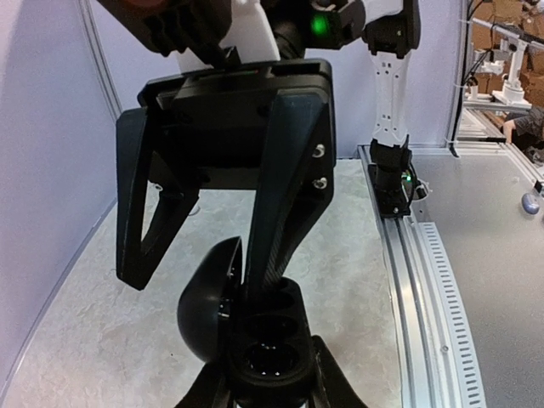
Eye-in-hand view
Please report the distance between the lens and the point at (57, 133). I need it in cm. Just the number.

58.7

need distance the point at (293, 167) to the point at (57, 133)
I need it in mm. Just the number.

753

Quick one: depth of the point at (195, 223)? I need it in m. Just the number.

0.658

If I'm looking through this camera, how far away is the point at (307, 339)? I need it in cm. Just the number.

8.1

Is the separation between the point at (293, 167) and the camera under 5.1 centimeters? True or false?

false

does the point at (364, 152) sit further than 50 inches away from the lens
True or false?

false

